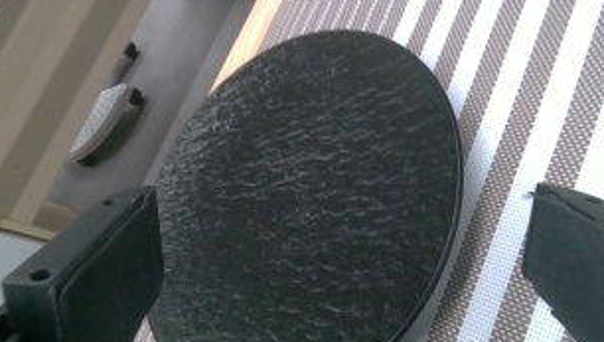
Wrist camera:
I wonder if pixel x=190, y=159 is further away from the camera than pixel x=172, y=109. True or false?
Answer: False.
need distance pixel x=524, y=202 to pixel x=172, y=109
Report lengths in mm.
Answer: Roughly 1514 mm.
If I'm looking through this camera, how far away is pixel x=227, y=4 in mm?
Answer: Roughly 1641 mm.
